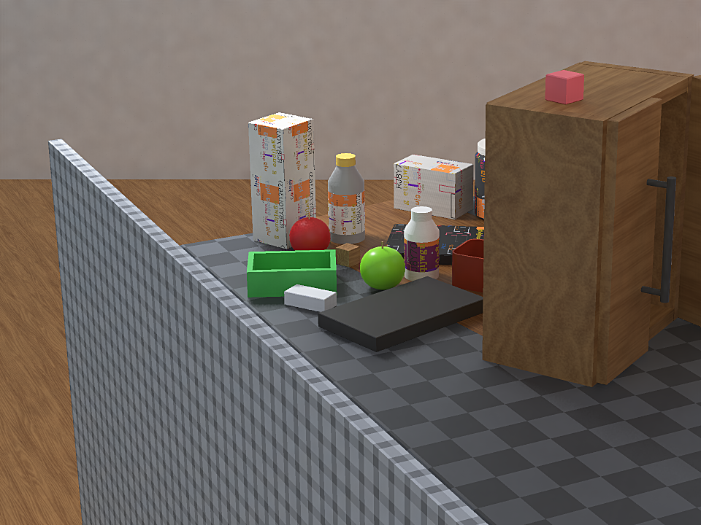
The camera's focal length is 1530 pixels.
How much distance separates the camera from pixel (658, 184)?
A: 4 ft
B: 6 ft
B: 6 ft
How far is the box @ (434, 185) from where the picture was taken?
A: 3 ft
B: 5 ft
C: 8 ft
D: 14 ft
C: 8 ft
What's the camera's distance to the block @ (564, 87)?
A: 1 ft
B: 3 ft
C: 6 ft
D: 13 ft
C: 6 ft
